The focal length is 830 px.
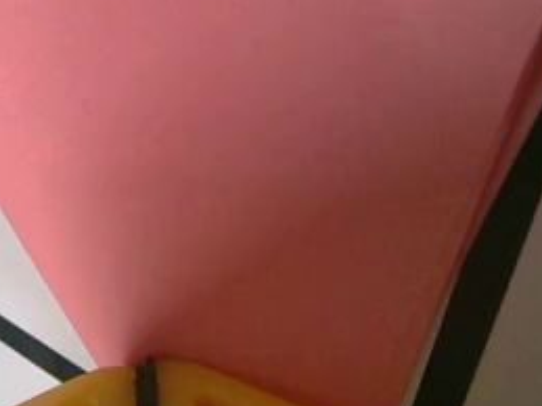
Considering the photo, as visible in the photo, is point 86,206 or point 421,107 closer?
point 421,107

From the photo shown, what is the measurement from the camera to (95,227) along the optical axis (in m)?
0.091

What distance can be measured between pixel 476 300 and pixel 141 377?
3.4 cm

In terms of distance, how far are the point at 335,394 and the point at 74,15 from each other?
0.046 meters

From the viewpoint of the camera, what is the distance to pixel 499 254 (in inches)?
2.87

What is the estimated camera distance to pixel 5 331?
0.108 metres

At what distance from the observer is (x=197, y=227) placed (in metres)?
0.084

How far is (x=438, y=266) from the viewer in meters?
0.075

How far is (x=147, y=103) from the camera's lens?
0.082 metres

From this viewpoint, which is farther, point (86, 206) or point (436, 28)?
point (86, 206)

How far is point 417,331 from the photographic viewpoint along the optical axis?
79 mm

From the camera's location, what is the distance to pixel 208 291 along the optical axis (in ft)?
0.285

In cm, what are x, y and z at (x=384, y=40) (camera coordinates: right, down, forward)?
(0.9, -1.3, 6.9)

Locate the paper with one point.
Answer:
(237, 36)

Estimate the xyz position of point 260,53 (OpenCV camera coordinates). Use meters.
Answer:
(-0.001, -0.013, 0.074)

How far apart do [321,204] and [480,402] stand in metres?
0.022
